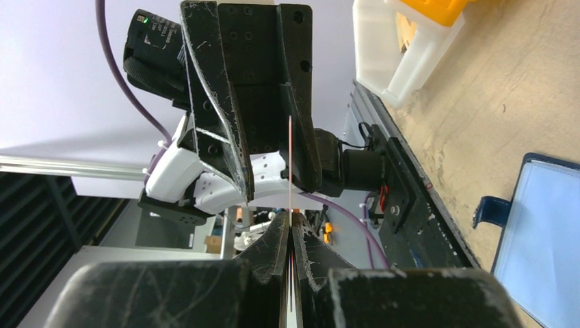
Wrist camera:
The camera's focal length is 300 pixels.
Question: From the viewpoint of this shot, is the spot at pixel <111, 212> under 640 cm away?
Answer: yes

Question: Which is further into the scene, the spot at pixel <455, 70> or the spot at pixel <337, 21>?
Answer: spot at pixel <337, 21>

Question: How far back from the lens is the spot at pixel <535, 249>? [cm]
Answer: 18.6

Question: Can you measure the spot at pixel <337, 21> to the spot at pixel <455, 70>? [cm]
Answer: 35.9

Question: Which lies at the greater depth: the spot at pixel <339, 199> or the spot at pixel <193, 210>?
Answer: spot at pixel <339, 199>

